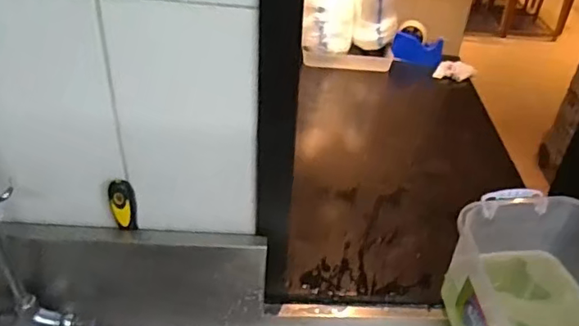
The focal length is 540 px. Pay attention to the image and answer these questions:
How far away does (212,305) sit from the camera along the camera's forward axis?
863mm

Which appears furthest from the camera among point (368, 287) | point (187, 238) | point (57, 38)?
point (368, 287)

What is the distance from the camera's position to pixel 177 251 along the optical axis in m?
0.811

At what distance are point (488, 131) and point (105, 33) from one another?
1.035m

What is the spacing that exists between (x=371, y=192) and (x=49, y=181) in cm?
62.3

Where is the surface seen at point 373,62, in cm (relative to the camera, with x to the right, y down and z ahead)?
(26.4, -30.7, 168.0)

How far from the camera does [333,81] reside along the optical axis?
1694 mm

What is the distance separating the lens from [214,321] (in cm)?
87.9

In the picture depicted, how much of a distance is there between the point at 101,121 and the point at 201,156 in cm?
13.4

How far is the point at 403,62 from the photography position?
171.6 centimetres

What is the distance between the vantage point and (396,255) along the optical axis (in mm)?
984

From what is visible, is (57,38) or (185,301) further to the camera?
(185,301)

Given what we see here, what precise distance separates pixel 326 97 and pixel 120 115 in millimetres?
1053

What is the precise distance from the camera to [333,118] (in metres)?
1.736

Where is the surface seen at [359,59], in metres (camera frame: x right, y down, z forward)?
(0.220, -0.315, 1.670)

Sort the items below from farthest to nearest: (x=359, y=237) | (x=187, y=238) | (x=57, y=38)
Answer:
(x=359, y=237) > (x=187, y=238) > (x=57, y=38)

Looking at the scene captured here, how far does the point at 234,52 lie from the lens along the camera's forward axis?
0.661 metres

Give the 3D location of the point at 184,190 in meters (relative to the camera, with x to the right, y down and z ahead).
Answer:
(-0.149, 0.041, 0.788)

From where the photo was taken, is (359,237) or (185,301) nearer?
(185,301)

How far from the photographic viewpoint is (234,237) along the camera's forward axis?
0.818 metres

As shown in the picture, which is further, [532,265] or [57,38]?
[532,265]

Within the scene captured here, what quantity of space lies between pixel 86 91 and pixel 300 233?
0.466 meters

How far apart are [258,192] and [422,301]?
364 millimetres
